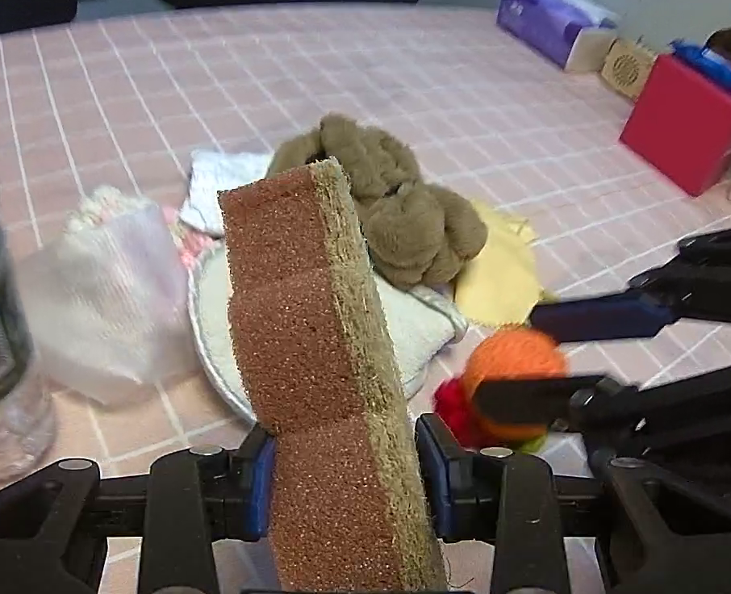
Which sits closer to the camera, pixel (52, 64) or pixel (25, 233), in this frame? Pixel (25, 233)
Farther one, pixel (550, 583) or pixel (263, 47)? Pixel (263, 47)
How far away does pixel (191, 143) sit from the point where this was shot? About 43.3 cm
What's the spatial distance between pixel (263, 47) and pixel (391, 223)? About 32.7 cm
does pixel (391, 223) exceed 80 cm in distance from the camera No
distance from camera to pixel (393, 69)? About 59.8 cm
